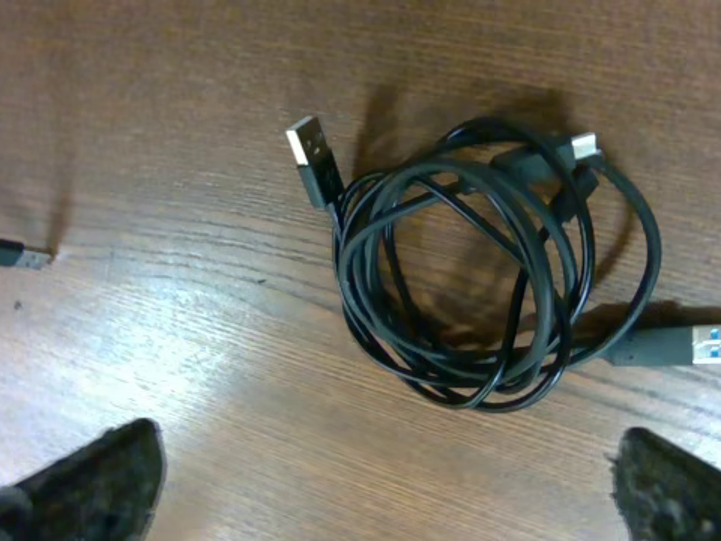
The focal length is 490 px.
depth of pixel (319, 167): 17 cm
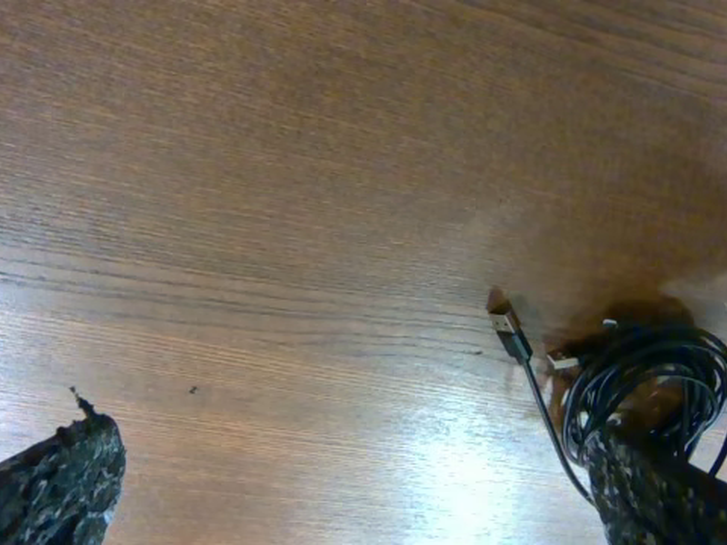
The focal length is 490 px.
depth of pixel (464, 350): 27 cm
